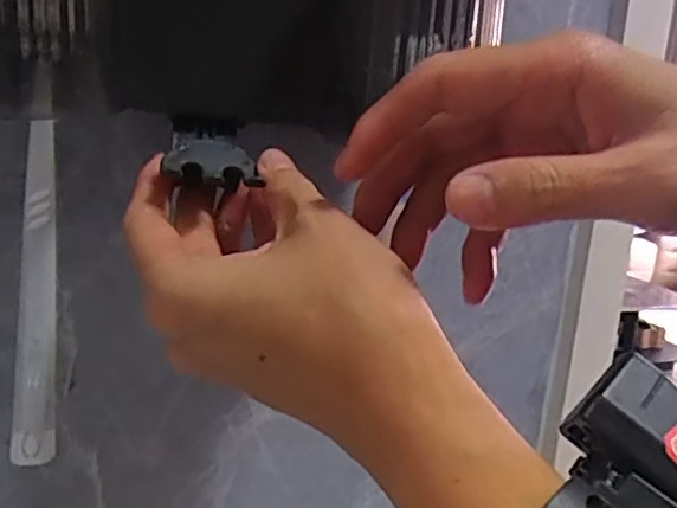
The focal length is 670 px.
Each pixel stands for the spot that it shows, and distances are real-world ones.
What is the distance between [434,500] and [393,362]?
0.036m

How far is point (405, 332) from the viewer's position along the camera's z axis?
7.54 inches

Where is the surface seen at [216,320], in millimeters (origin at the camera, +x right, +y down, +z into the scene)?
(-37, 20, 204)

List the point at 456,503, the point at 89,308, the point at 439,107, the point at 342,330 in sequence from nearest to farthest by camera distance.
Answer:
1. the point at 456,503
2. the point at 342,330
3. the point at 439,107
4. the point at 89,308

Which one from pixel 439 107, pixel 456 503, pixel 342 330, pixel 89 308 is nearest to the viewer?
pixel 456 503

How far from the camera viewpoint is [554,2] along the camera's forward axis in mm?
426

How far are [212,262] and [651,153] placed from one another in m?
0.134

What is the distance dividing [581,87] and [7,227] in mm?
284

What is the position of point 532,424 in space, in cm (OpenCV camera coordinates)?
(13.9, 12.3, 49.0)

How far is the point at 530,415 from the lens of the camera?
489 mm

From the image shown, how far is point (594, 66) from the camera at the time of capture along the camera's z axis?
0.642 ft

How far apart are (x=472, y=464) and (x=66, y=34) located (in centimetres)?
19.5

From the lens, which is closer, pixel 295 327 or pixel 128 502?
pixel 295 327

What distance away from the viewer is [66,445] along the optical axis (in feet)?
1.262

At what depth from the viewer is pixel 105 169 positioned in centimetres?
34.6

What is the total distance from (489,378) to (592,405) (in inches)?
11.31

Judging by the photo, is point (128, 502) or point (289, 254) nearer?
point (289, 254)

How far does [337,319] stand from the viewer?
194 millimetres

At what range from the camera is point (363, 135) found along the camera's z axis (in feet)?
0.699

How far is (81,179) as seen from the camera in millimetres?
343

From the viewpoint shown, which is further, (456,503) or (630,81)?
(630,81)

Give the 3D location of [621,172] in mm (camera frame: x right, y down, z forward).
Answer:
(78, -23, 185)
